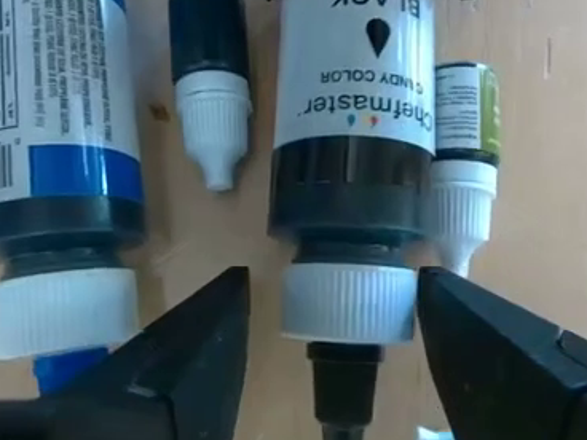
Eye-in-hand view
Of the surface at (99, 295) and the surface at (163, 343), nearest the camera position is the surface at (163, 343).
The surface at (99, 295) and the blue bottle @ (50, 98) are 38 mm apart.
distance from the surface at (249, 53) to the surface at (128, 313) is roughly 73 mm
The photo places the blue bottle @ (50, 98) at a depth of 96 mm.
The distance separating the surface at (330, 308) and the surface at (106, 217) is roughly 45 mm.
